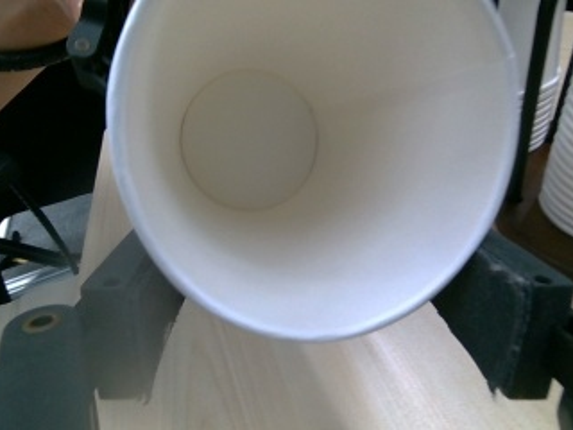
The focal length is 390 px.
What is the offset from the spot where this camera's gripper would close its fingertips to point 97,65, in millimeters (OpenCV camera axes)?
(-70, -59, 20)

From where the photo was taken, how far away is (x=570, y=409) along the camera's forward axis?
0.066 metres

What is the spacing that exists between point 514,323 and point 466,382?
10.9 centimetres

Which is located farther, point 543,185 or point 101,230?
point 101,230

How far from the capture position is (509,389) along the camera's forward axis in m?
0.073

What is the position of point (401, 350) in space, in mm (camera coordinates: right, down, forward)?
(52, 61, 178)

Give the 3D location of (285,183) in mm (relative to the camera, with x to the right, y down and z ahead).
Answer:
(0, -10, 124)

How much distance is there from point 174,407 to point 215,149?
0.396 feet

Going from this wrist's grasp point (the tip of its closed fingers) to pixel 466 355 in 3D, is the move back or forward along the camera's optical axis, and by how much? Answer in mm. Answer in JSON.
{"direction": "forward", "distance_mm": 58}

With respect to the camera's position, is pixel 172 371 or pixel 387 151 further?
pixel 172 371

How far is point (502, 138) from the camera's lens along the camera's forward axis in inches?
2.62

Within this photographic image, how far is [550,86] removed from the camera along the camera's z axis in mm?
237

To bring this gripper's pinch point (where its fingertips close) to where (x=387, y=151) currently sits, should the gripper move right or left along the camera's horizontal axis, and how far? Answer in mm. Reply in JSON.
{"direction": "right", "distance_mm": 18}

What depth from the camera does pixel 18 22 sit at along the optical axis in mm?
214

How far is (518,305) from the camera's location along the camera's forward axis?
0.228ft

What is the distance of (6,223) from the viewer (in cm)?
147.8

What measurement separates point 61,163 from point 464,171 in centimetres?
152.7

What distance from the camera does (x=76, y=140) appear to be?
1310 mm

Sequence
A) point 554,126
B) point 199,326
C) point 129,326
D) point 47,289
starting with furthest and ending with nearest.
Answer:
1. point 47,289
2. point 554,126
3. point 199,326
4. point 129,326

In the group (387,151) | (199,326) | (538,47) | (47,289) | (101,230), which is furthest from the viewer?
(47,289)

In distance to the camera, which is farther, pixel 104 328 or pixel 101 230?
pixel 101 230

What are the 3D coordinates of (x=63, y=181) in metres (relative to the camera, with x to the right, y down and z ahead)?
(-0.813, -0.121, 1.380)

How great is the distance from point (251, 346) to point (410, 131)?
0.478 ft

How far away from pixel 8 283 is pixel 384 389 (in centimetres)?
143.5

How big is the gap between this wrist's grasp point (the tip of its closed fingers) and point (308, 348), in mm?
94

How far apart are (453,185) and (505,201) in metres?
0.183

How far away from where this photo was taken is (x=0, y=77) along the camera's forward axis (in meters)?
0.238
